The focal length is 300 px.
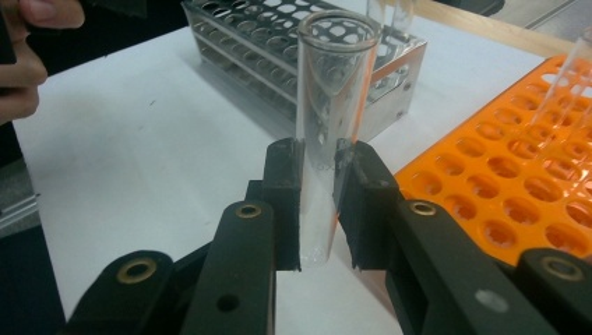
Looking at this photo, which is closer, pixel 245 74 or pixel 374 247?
pixel 374 247

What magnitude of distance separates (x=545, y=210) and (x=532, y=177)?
0.02 m

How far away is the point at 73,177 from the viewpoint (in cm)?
27.3

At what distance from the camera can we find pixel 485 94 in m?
0.31

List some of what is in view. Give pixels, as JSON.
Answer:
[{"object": "glass tube", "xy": [328, 126]}]

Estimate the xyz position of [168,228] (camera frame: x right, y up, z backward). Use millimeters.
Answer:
(-97, -47, -231)

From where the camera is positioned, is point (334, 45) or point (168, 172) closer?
point (334, 45)

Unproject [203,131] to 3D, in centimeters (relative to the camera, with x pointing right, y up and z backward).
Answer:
(-9.1, 3.5, -30.0)

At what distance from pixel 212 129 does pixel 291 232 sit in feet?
0.79

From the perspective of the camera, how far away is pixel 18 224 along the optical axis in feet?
3.42

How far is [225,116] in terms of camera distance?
0.31 meters

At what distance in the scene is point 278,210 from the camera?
0.08m

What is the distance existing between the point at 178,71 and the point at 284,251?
0.36m

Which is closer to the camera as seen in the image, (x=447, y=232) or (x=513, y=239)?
(x=447, y=232)

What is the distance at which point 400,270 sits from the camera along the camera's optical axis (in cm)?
7.5

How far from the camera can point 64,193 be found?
0.26m

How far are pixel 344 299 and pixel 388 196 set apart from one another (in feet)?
0.44

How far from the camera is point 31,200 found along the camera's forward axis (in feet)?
3.60
